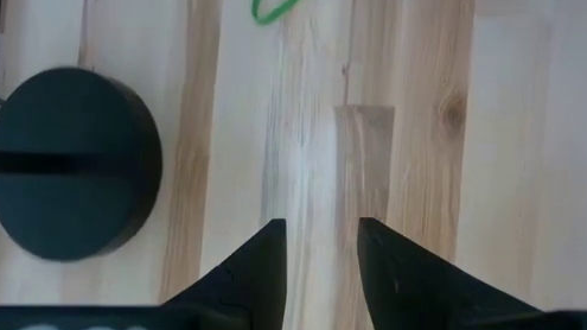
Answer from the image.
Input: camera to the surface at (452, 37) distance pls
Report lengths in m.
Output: about 0.246 m
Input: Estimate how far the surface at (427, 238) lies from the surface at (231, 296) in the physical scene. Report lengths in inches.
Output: about 8.2 in
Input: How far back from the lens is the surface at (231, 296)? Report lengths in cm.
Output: about 6.3 cm
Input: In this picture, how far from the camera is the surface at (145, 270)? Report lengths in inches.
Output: about 11.8 in
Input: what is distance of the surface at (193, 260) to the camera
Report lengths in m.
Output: about 0.289 m
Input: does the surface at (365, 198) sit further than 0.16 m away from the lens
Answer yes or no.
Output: yes
